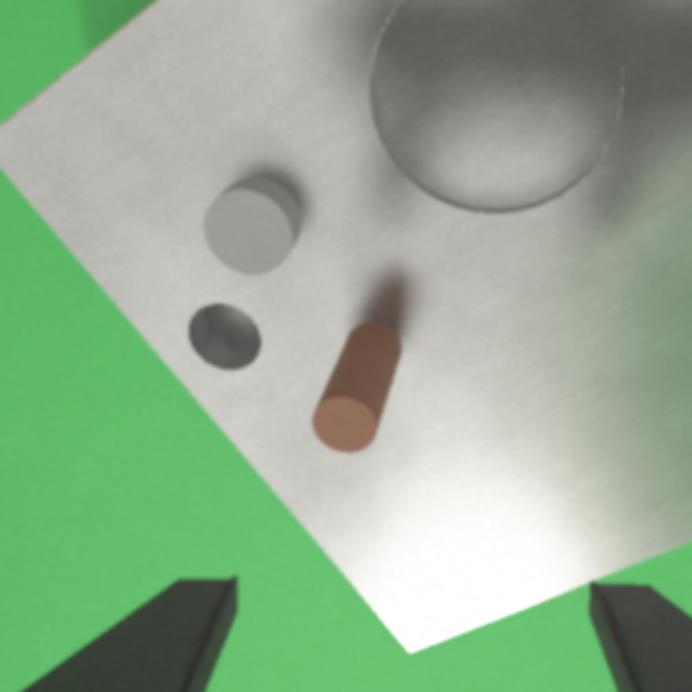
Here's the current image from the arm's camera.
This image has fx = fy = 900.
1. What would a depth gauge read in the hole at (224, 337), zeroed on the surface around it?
approximately 1.2 cm
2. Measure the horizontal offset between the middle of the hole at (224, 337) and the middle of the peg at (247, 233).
approximately 3.1 cm
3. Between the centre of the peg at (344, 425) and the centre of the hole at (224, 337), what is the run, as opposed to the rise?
approximately 3.4 cm
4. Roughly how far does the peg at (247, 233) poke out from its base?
approximately 0.8 cm
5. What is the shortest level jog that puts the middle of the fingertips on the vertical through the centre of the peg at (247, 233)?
approximately 5.1 cm
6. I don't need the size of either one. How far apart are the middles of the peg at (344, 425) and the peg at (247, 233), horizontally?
approximately 3.8 cm
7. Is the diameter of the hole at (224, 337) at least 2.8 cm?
no
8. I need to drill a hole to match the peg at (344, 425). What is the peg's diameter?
approximately 1.3 cm
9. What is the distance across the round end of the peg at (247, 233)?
approximately 1.9 cm
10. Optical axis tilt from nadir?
approximately 31°
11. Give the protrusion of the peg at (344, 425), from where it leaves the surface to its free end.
approximately 3.1 cm
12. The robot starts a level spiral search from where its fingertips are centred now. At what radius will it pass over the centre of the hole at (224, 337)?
approximately 5.5 cm
